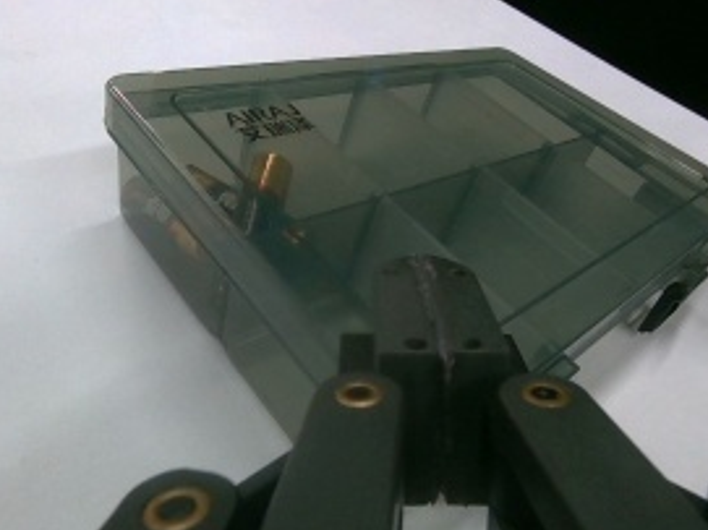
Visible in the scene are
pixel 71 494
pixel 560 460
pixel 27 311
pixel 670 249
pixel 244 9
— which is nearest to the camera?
pixel 560 460

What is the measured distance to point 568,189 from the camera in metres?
0.217

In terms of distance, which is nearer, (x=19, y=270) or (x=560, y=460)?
(x=560, y=460)

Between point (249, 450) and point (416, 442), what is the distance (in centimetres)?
7.4

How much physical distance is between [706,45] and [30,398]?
871 mm

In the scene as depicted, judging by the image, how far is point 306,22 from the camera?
35.5 cm

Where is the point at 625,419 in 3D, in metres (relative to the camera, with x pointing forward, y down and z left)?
(0.183, 0.050, -0.089)

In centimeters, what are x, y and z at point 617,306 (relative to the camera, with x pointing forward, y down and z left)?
(15.1, 1.1, -7.1)

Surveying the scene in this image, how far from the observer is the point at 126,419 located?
0.448 feet

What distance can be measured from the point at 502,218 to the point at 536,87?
0.347 feet

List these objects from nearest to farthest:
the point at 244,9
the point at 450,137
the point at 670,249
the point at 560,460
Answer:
the point at 560,460 < the point at 670,249 < the point at 450,137 < the point at 244,9

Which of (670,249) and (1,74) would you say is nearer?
(670,249)

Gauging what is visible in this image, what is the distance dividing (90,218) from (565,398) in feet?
0.524

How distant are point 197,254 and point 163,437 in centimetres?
4.6

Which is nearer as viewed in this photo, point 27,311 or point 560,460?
point 560,460

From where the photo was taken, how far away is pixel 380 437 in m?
0.063

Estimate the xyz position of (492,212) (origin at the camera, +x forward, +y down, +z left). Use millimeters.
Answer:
(193, -18, -47)

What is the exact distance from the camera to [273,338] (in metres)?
0.125

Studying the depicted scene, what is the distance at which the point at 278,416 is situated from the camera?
0.145m

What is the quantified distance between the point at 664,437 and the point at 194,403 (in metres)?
0.148

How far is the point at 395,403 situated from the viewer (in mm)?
69

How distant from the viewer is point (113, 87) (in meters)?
0.157

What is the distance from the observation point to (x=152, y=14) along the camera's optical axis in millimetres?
301
